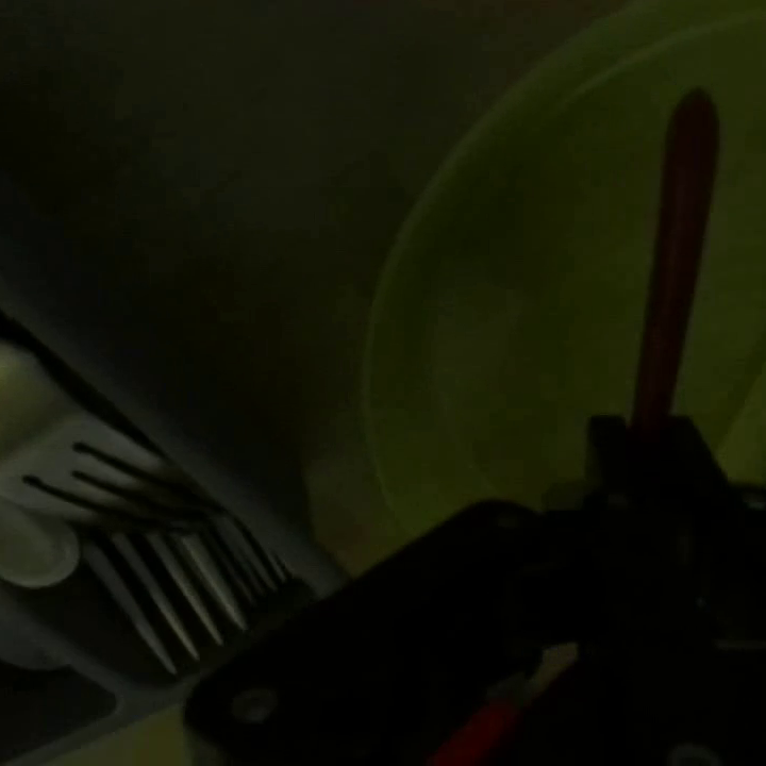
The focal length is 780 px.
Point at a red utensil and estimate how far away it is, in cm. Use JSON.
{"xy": [676, 245], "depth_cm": 14.2}
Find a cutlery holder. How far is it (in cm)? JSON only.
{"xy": [86, 346], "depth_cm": 12.9}
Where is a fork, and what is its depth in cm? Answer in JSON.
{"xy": [12, 415], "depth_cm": 13.3}
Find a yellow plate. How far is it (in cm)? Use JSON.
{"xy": [468, 351], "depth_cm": 18.5}
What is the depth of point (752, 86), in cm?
15.7
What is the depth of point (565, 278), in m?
0.177
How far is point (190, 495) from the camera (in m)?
0.156
